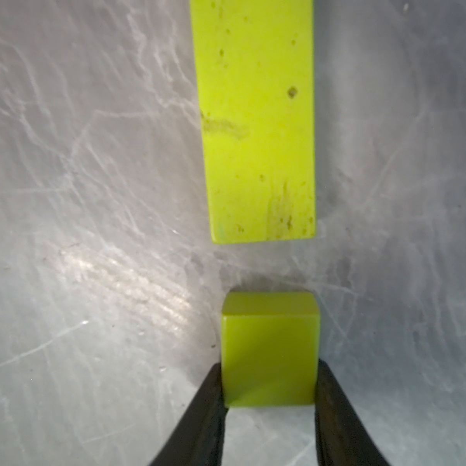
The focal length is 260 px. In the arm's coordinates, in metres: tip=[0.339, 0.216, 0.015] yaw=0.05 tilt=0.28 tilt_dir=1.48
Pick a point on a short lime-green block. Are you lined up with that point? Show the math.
Short lime-green block: pixel (269, 322)
Spot straight below the gripper: (272, 376)
Offset right in the image ≈ -0.001 m
Offset up in the image ≈ 0.026 m
Image right, in the arm's axes = (cos(yaw), sin(yaw)) = (cos(0.05), sin(0.05)) = (0.999, 0.050)
Image up, in the arm's axes = (-sin(yaw), cos(yaw)) = (-0.050, 0.999)
Move = offset right × image right + offset up × image up = -0.001 × (0.999, 0.050) + 0.026 × (-0.050, 0.999) = (-0.002, 0.026) m
Target = tip + move = (0.339, 0.216) + (-0.002, 0.026) = (0.337, 0.242) m
Length of the move = √((-0.002)² + 0.026²) = 0.026 m
Lined up (within 0.02 m)? 0.026 ≥ 0.02, so no
